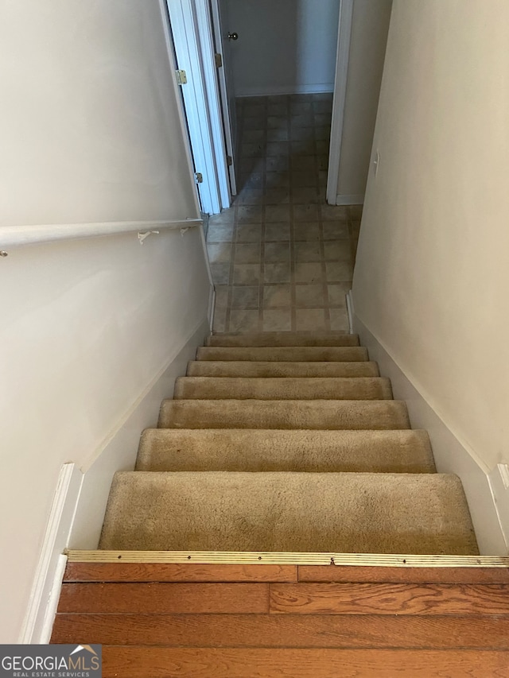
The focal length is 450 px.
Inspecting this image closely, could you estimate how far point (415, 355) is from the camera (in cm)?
171

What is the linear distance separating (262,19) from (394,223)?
3865 mm

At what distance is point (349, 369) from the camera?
2309 mm

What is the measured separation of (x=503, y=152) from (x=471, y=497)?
86cm

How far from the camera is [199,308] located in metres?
2.91

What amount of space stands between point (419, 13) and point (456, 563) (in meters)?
1.61

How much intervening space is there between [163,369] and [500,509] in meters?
1.34

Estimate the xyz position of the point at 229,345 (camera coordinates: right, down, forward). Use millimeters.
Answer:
(-165, 42, 2951)

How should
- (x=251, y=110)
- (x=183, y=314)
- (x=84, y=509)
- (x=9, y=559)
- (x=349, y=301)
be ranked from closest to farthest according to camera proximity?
(x=9, y=559), (x=84, y=509), (x=183, y=314), (x=349, y=301), (x=251, y=110)

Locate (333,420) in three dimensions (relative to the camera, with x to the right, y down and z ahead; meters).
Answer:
(0.30, 0.31, 1.72)

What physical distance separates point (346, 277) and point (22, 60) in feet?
9.23

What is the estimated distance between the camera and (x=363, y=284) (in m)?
2.77

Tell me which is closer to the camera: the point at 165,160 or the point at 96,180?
the point at 96,180

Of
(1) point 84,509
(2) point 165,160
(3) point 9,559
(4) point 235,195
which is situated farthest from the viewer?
(4) point 235,195

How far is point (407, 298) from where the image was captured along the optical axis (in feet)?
5.86

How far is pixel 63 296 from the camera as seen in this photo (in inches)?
42.3

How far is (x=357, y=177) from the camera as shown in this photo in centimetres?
376

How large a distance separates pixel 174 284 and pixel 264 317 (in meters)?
1.20

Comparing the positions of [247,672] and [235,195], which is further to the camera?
[235,195]

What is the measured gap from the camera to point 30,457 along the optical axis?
96cm

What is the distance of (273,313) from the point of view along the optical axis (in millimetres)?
3350

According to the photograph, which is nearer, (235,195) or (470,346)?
(470,346)

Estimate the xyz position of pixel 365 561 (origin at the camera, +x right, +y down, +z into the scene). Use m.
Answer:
(0.25, 0.51, 1.02)
